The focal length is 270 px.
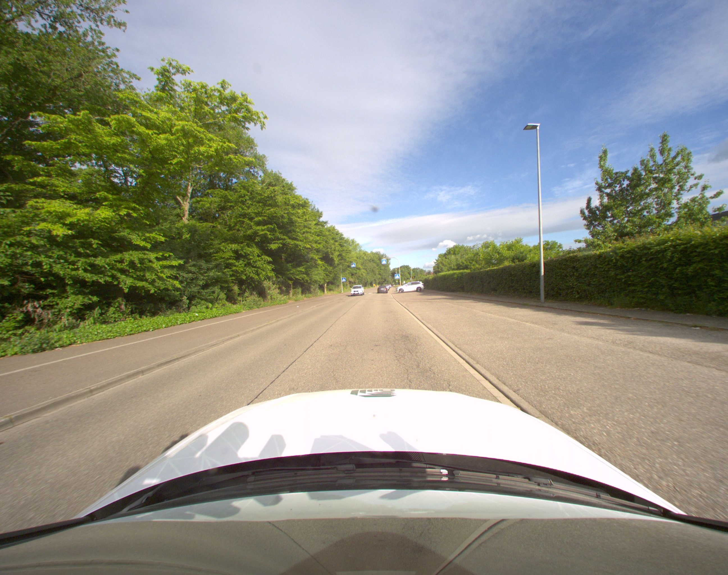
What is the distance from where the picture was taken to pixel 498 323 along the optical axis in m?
8.54

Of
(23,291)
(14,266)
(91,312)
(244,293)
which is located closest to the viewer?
(14,266)

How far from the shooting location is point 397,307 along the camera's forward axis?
16542 mm

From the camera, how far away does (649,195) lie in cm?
1167

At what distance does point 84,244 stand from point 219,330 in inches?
204

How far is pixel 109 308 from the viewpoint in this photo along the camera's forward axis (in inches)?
409

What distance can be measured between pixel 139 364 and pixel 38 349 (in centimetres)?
403

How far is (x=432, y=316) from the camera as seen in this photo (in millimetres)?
11380

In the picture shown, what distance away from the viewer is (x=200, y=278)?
16.3 metres

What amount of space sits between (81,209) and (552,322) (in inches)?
576

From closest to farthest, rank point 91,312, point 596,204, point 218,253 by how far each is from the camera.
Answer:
point 91,312
point 596,204
point 218,253

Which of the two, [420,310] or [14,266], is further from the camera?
[420,310]

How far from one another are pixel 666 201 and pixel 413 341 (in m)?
12.2

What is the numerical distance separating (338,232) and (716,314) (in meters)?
48.4

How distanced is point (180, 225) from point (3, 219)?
13546 millimetres

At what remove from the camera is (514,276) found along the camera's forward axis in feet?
57.2

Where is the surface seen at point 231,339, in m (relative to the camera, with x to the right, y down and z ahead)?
(-4.50, 1.74, 8.92)

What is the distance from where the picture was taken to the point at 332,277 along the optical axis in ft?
170

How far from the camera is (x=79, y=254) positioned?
9.60 metres

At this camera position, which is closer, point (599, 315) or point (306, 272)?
point (599, 315)

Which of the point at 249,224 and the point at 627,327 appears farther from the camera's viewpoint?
the point at 249,224

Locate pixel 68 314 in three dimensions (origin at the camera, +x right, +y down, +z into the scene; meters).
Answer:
(-11.30, 1.05, 10.25)

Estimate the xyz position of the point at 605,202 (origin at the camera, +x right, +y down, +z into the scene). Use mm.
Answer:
(10224, -3578, 11775)
